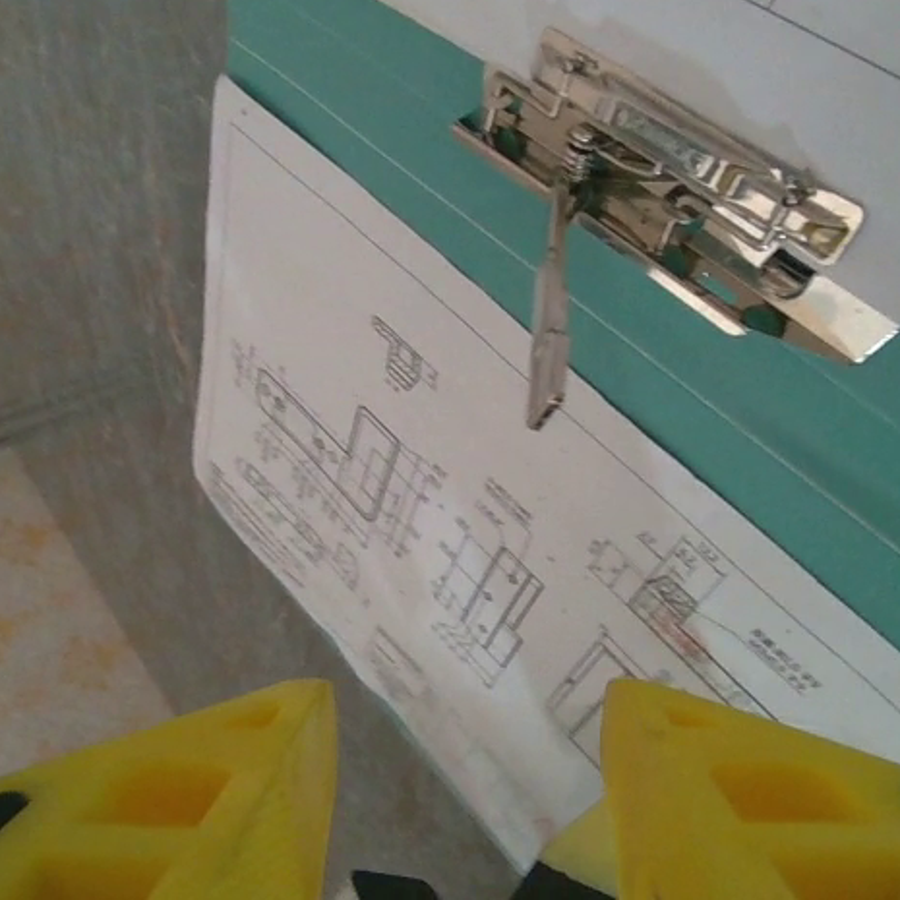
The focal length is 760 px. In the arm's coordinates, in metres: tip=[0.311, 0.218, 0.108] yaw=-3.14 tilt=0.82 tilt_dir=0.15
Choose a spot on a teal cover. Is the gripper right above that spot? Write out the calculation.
Teal cover: pixel (866, 494)
Going straight down, the gripper lands at: (803, 445)
Error right in the image ≈ 0.013 m
Error up in the image ≈ -0.004 m
Image right, in the arm's axes = (cos(yaw), sin(yaw)) = (cos(-3.14), sin(-3.14)) = (-1.000, -0.002)
Image up, in the arm's axes = (-sin(yaw), cos(yaw)) = (0.002, -1.000)
Move = error right · image right + error up · image up = 0.013 · (-1.000, -0.002) + (-0.004) · (0.002, -1.000) = (-0.013, 0.004) m
Target = tip + move = (0.311, 0.218) + (-0.013, 0.004) = (0.298, 0.222) m
Distance to move = √((-0.013)² + 0.004²) = 0.014 m
Lined up (within 0.02 m)? 0.014 < 0.02, so yes
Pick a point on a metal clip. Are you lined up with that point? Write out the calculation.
Metal clip: pixel (674, 165)
Going straight down, the gripper lands at: (803, 445)
Error right in the image ≈ -0.036 m
Error up in the image ≈ 0.047 m
Image right, in the arm's axes = (cos(yaw), sin(yaw)) = (cos(-3.14), sin(-3.14)) = (-1.000, -0.002)
Image up, in the arm's axes = (-sin(yaw), cos(yaw)) = (0.002, -1.000)
Move = error right · image right + error up · image up = -0.036 · (-1.000, -0.002) + 0.047 · (0.002, -1.000) = (0.036, -0.047) m
Target = tip + move = (0.311, 0.218) + (0.036, -0.047) = (0.347, 0.171) m
Distance to move = √(0.036² + (-0.047)²) = 0.059 m
Lined up (within 0.02 m)? 0.059 ≥ 0.02, so no
